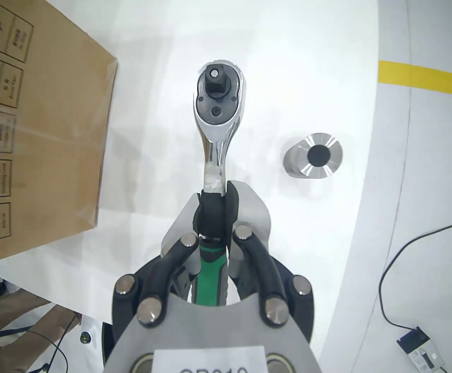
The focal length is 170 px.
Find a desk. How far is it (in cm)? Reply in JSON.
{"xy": [159, 42], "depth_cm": 20.0}
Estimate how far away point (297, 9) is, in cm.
17.1
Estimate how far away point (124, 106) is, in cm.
21.8
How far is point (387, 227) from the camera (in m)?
0.67
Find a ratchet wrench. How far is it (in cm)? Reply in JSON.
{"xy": [218, 95], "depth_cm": 8.6}
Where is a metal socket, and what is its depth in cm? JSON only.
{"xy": [314, 157], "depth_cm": 14.6}
